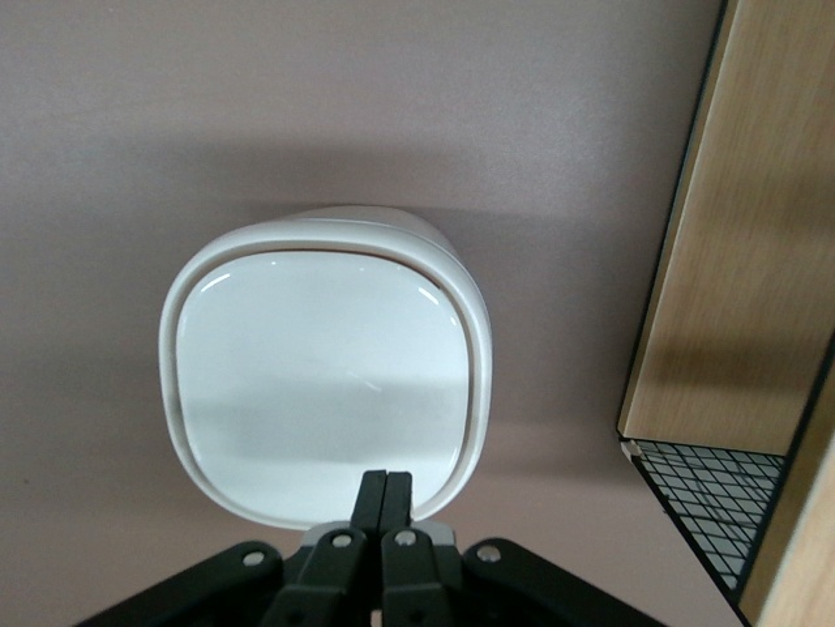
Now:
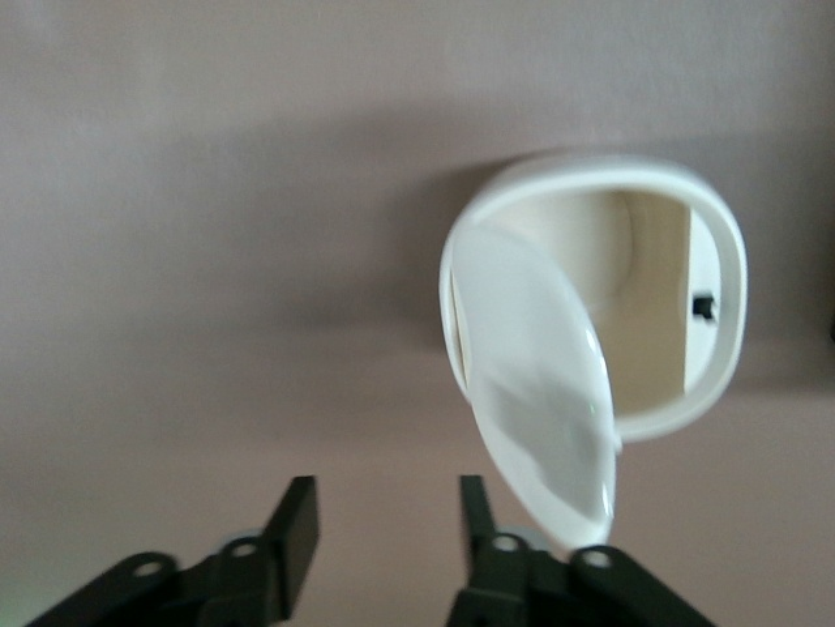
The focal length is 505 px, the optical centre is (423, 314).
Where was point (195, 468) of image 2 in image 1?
out of view
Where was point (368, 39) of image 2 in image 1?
[158, 49]
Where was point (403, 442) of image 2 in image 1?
[173, 505]
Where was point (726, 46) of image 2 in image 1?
[526, 129]
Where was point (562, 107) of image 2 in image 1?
[365, 161]
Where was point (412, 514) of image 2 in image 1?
hidden
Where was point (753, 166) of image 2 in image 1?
[549, 251]
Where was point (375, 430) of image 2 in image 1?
[139, 489]
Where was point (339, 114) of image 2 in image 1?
[119, 124]
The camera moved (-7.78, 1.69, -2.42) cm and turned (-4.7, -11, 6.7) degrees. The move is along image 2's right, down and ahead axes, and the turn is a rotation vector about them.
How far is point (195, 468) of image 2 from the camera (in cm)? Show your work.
Match in image 1: out of view, so can't triangulate
Depth by eye ≈ 47.9 cm
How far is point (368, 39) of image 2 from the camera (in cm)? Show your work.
Match in image 1: (158, 49)
Lens distortion: small
With the camera's turn undone = (158, 49) rotated by (4.7, 11, -6.7) degrees = (234, 45)
Disparity in x = 234 - 368 = -134 px
Pixels from centre = 234 - 423 = -189 px
Depth = (focal length × move right - pixels from centre × move ahead) / disparity = (505 × (-7.78) - (-189) × (-2.42)) / (-134) = (-3928.9 - 457.38) / (-134) = -4386.28 / (-134) = 32.7 cm
